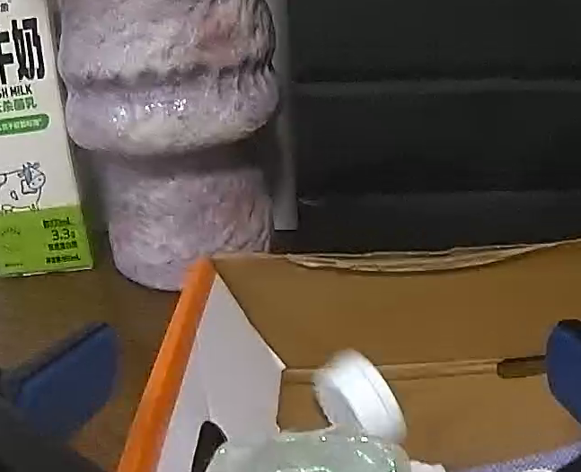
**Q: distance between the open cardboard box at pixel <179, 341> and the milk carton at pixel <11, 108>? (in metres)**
roughly 0.244 metres

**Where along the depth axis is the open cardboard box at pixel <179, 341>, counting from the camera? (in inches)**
roughly 9.6 inches

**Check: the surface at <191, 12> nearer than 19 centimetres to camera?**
no

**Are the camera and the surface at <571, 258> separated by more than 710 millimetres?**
no

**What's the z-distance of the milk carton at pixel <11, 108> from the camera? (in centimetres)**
roughly 40.3 centimetres

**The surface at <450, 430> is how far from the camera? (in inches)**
roughly 11.3 inches

